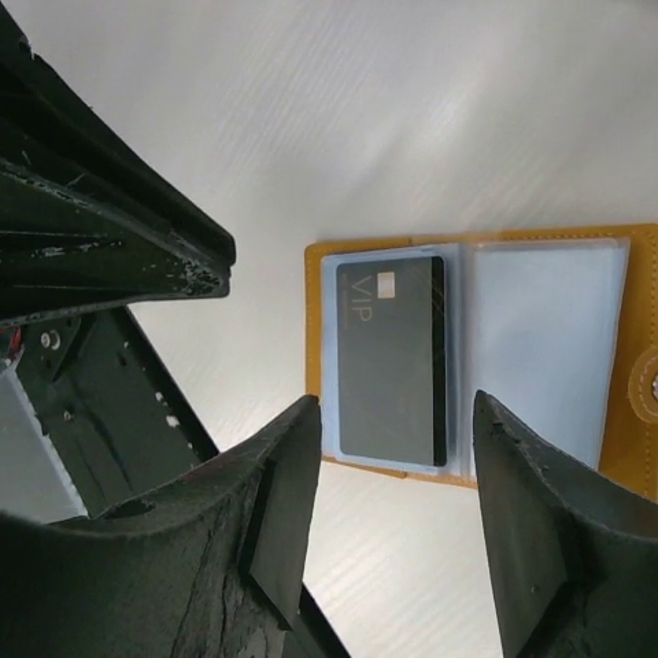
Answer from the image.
**What's the end-to-end length of the grey credit card marked VIP?
Options: 1.9 centimeters | 3.1 centimeters | 5.1 centimeters | 8.5 centimeters**
8.5 centimeters

